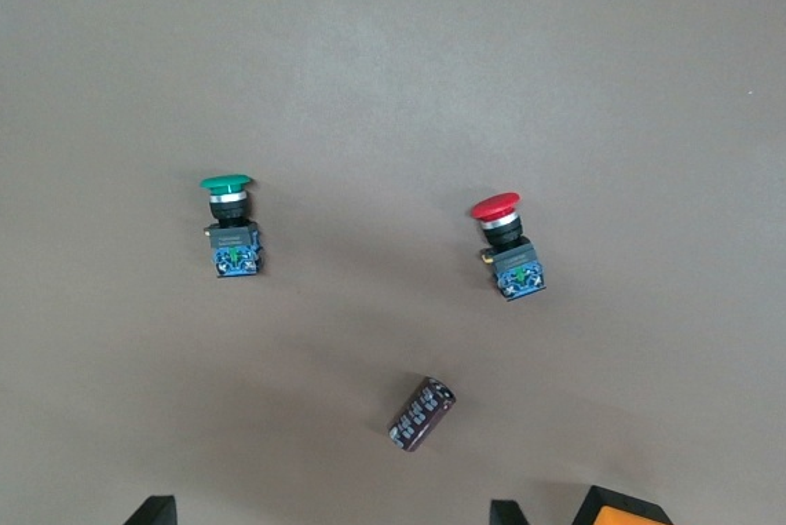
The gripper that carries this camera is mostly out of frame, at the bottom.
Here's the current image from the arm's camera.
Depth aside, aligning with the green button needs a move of 10 cm left and 10 cm up.
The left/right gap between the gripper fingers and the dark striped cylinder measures 5 cm right.
